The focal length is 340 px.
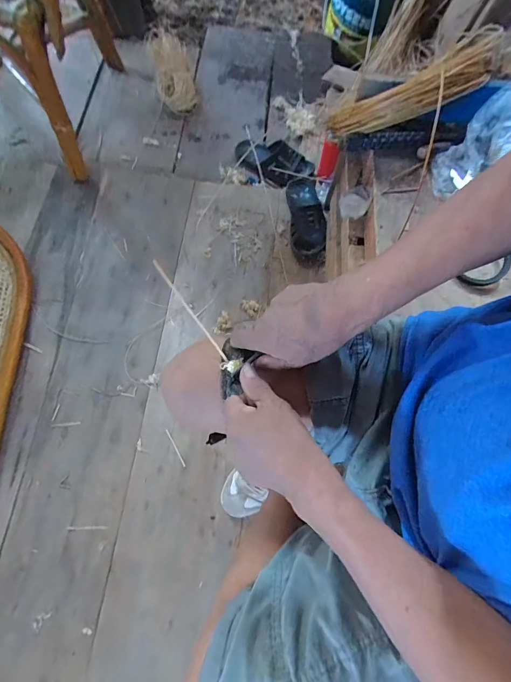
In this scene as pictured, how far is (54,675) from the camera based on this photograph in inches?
23.95

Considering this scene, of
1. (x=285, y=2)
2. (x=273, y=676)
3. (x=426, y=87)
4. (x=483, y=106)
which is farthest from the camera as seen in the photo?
(x=285, y=2)

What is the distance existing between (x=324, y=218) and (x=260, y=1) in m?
1.333

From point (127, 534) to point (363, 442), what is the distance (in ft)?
1.893

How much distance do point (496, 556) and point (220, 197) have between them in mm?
960

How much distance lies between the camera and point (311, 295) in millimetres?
329

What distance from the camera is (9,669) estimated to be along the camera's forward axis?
0.611 m

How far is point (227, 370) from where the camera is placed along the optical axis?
0.369m

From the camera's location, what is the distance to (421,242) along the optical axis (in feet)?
0.943

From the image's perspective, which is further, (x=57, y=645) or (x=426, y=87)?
(x=57, y=645)

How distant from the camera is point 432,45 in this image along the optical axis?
3.647 ft

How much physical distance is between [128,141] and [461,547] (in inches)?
49.42

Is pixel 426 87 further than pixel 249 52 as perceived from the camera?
No

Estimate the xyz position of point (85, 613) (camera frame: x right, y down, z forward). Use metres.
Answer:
(-0.320, 0.514, 0.642)

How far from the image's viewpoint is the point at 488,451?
0.232m

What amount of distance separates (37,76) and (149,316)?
0.550 m

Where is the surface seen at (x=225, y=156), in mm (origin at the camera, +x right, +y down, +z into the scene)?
(-93, -560, 1036)

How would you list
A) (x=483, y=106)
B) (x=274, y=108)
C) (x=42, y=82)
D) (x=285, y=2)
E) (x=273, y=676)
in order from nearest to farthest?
(x=273, y=676)
(x=483, y=106)
(x=42, y=82)
(x=274, y=108)
(x=285, y=2)

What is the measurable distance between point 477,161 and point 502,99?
4.19 inches

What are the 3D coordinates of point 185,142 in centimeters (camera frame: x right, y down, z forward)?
(-21.7, -61.7, 106.1)

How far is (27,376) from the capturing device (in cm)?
77.5

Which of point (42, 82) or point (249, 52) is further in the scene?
point (249, 52)

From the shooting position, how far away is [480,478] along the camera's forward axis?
8.99 inches
